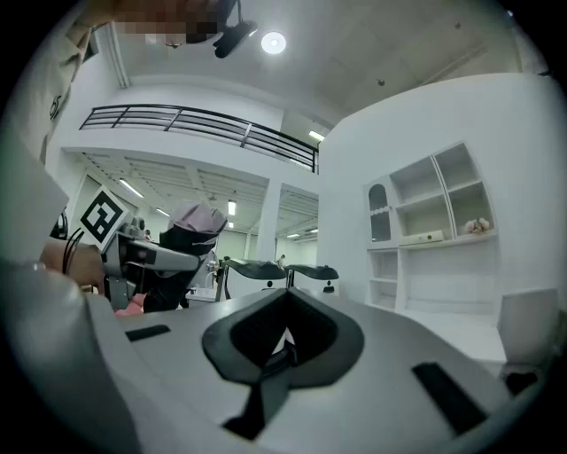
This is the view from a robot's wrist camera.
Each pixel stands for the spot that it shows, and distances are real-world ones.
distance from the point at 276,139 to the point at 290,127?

Approximately 168.8 cm.

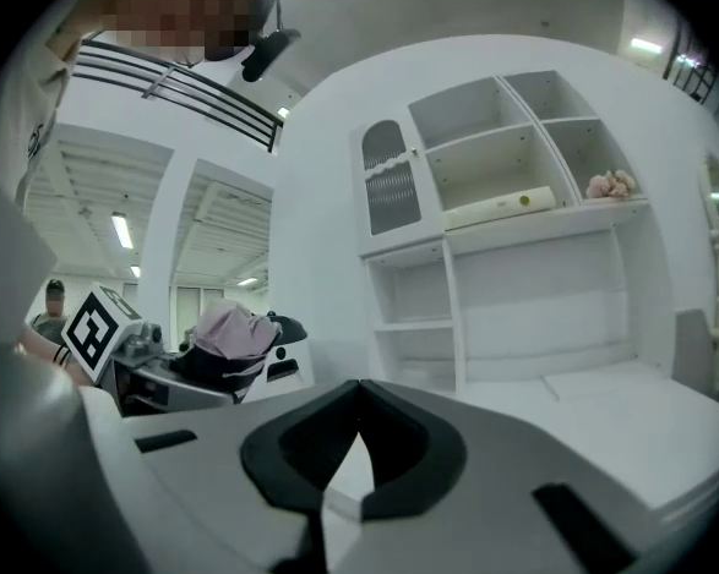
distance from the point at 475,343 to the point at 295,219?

Approximately 139.6 cm.

